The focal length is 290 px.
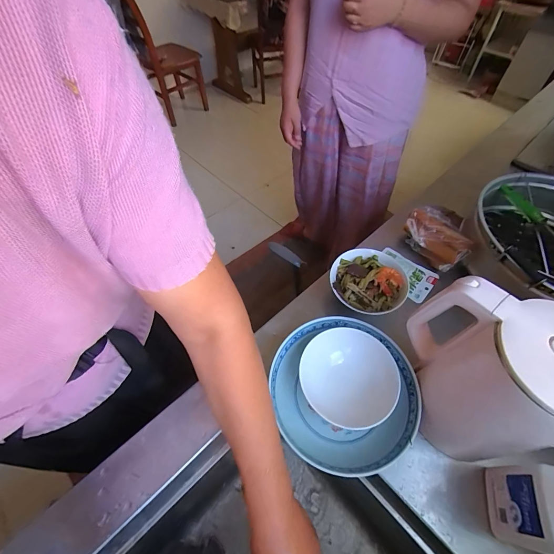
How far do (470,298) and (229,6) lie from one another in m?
2.691

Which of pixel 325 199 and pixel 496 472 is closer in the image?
pixel 496 472

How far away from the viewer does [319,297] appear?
24.96 inches

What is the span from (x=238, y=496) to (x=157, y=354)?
13.04 inches

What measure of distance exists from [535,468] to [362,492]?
33.3 cm

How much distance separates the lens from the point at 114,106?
17.1 centimetres

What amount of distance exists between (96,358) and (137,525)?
0.242m

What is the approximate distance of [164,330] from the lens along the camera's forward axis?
0.542 meters

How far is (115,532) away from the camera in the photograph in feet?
1.325

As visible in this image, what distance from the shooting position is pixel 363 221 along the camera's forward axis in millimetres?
1172

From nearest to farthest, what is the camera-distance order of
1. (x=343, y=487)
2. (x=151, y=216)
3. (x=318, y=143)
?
(x=151, y=216) < (x=343, y=487) < (x=318, y=143)

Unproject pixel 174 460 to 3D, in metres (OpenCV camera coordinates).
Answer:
(-0.154, 0.275, 0.454)

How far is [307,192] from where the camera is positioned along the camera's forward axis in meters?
1.246

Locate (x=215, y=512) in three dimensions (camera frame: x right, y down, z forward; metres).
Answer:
(-0.118, 0.452, 0.583)

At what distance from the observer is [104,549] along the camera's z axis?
1.325ft

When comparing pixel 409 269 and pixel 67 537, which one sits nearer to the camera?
pixel 67 537

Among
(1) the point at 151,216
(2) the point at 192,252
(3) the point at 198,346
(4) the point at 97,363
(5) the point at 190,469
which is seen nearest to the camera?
(1) the point at 151,216

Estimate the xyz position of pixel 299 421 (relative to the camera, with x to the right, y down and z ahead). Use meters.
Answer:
(0.036, 0.225, 0.464)

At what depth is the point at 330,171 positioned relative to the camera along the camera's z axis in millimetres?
1063

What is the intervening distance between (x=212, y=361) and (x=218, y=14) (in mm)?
2800

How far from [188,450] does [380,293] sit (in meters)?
0.413

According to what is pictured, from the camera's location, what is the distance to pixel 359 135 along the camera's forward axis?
0.871 meters

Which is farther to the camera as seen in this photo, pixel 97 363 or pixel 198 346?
pixel 97 363
